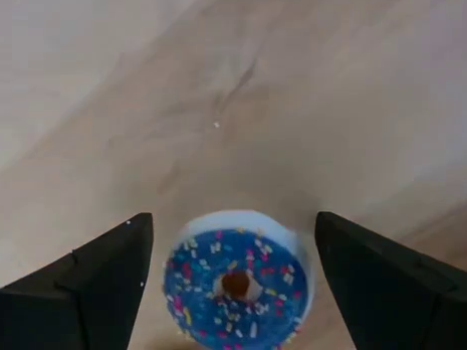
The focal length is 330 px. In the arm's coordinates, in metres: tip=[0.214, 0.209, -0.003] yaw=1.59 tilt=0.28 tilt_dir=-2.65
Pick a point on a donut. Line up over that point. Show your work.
Donut: pixel (239, 276)
Spot straight below the gripper: (237, 229)
Error right in the image: about 0.001 m
Error up in the image: about -0.010 m
Image right, in the arm's axes = (cos(yaw), sin(yaw)) = (cos(1.59), sin(1.59)) = (-0.019, 1.000)
Image up, in the arm's axes = (-sin(yaw), cos(yaw)) = (-1.000, -0.019)
Move = error right * image right + error up * image up = 0.001 * (-0.019, 1.000) + (-0.010) * (-1.000, -0.019) = (0.010, 0.001) m
New position = tip + move = (0.214, 0.209) + (0.010, 0.001) = (0.224, 0.210) m
Length of the move = sqrt(0.010^2 + 0.001^2) = 0.010 m
Lined up before the move (within 0.02 m)? 0.010 < 0.02, so yes
